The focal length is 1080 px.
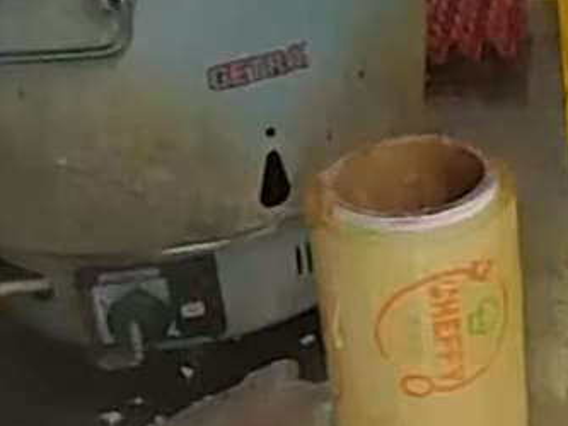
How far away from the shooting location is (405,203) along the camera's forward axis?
1.893 feet

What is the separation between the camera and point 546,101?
1.356 m

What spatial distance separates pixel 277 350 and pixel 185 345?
0.078m

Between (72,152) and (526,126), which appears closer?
(72,152)

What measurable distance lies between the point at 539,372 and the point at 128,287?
0.349 m

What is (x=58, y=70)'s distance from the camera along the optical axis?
70.9 cm

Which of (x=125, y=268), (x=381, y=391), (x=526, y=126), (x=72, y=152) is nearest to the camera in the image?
(x=381, y=391)

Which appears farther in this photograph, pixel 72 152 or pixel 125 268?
pixel 125 268

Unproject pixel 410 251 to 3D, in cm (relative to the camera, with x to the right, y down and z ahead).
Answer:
(5.8, 1.8, 49.6)

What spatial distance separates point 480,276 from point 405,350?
0.170 feet

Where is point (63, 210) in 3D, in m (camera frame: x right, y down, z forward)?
(-0.153, -0.003, 0.790)

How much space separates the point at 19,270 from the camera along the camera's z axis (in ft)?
3.001

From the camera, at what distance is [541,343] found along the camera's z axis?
0.893 metres

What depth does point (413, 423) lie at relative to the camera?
1.774 feet

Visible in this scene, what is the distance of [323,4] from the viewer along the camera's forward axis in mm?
766

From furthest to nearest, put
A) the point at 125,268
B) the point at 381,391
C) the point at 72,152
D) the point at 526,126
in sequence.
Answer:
the point at 526,126, the point at 125,268, the point at 72,152, the point at 381,391

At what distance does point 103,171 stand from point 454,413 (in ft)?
1.099

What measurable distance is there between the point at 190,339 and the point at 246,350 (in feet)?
0.167

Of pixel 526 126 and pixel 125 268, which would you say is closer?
pixel 125 268

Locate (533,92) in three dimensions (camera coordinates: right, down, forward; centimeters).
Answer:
(31.8, -15.3, 135.0)

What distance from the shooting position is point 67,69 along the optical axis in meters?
0.707

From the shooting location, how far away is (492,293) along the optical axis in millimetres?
520

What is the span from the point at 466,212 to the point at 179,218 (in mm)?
342
